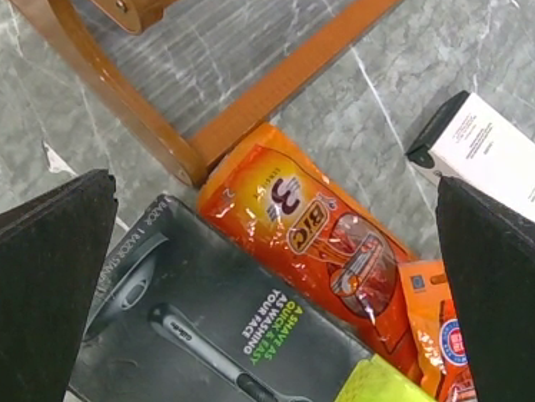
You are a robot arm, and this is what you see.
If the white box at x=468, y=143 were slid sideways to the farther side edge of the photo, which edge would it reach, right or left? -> left
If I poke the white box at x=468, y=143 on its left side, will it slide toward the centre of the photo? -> no
